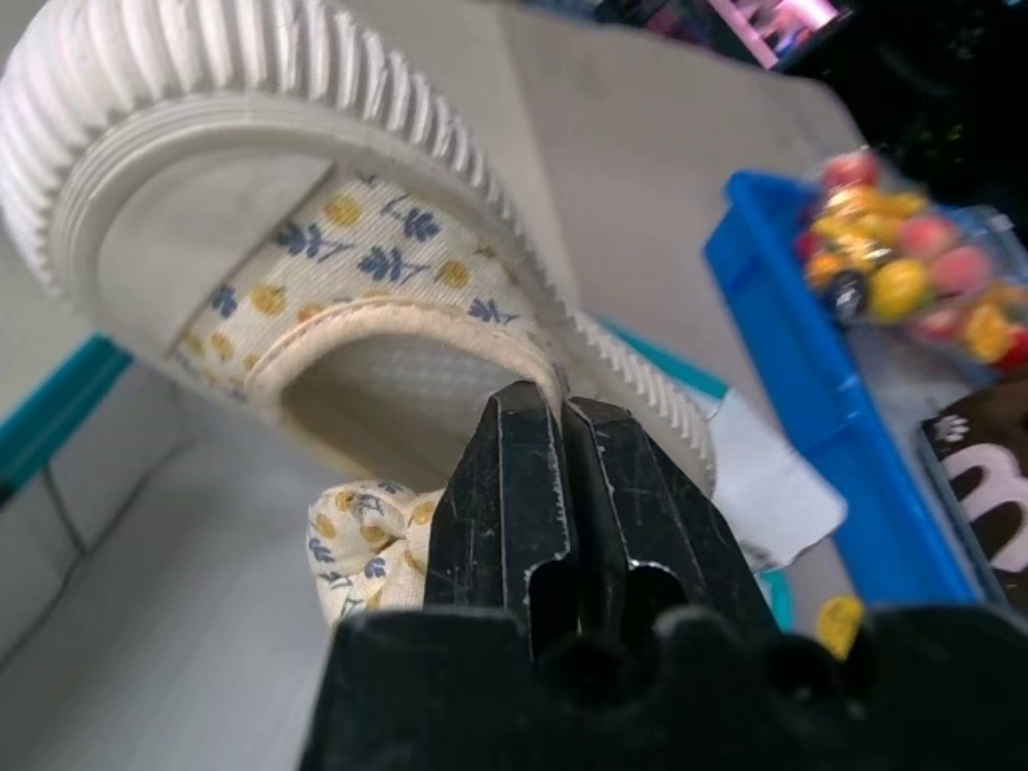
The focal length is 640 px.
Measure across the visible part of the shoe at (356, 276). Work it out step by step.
Real span: about 6.2 cm
Edge pixels: (257, 411), (466, 128)
Span in pixels = sqrt((466 - 257)^2 + (411 - 128)^2) = 352 px
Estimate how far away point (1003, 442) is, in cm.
29.5
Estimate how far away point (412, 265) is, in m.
0.10
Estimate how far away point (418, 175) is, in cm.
10.0
